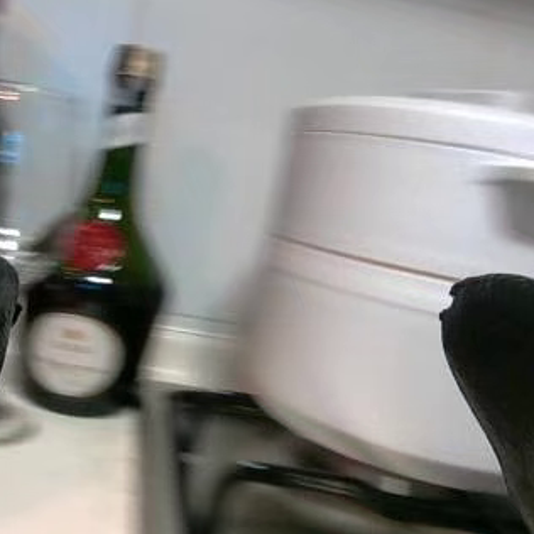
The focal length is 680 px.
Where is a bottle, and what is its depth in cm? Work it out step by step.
Location: (93, 310)
Edge pixels: (64, 413), (158, 55)
Apparent size = √((158 - 64)² + (413 - 55)²) = 370 px
Physical size ≈ 24.8 cm
Distance = focal length × physical size / apparent size = 680 × 24.8 / 370 = 45.6 cm
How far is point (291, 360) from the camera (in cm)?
35.1
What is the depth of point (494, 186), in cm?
29.2
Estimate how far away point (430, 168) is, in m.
0.30
